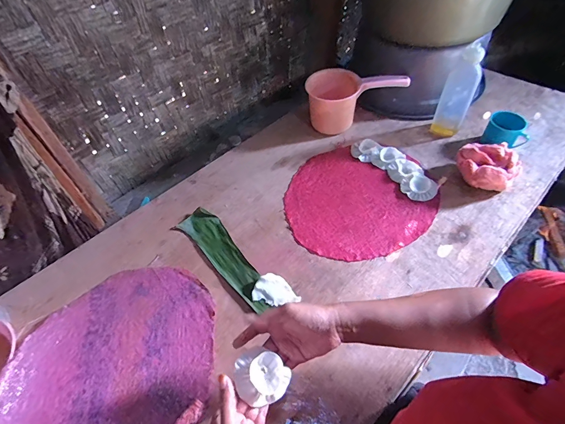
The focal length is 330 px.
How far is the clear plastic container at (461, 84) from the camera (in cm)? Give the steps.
Endpoints: (479, 43), (438, 136)
Actual span ≈ 24.0 cm
Apparent span = sqrt((479 - 438)^2 + (136 - 43)^2) = 102 px
Distance from the camera = focal length * actual span / apparent span = 330 * 24.0 / 102 = 77.6 cm
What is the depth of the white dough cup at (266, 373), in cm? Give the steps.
Endpoints: (259, 346), (259, 407)
Actual span ≈ 8.1 cm
Apparent span = 407 - 346 = 61 px
Distance from the camera = focal length * actual span / apparent span = 330 * 8.1 / 61 = 43.8 cm
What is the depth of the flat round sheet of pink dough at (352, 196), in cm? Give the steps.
Endpoints: (293, 175), (416, 239)
Actual span ≈ 31.9 cm
Apparent span = sqrt((416 - 293)^2 + (239 - 175)^2) = 139 px
Distance from the camera = focal length * actual span / apparent span = 330 * 31.9 / 139 = 75.7 cm
